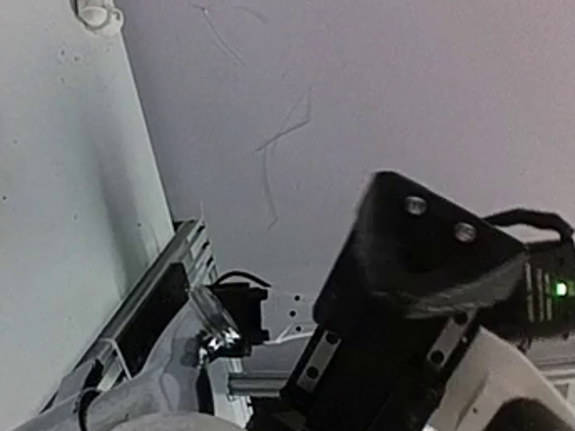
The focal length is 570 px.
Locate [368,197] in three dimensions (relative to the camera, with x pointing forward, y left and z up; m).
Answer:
(0.204, -0.029, 0.006)

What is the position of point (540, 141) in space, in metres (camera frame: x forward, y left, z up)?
(0.722, -0.346, 0.100)

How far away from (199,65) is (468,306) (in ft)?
2.09

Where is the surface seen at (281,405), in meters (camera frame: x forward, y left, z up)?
(0.255, 0.001, -0.088)

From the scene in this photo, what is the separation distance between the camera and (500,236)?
19.3cm

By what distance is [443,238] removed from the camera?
189mm

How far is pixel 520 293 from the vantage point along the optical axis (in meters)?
0.27

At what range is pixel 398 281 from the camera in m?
0.17

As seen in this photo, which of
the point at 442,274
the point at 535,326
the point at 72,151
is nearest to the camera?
the point at 442,274

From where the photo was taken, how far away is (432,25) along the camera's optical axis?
0.69 meters

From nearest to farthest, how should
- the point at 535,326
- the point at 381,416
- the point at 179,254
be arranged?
the point at 381,416 < the point at 535,326 < the point at 179,254

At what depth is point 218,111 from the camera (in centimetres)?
77.7

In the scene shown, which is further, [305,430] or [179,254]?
[179,254]

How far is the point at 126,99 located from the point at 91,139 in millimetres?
116

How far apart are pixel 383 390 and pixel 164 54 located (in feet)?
2.06

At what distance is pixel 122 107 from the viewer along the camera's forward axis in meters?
0.69

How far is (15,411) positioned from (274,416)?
1.018 feet

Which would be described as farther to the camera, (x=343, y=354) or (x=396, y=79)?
(x=396, y=79)

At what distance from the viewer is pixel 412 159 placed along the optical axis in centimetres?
76.5

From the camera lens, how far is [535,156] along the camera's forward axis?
0.73m

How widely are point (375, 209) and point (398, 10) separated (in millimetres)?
561
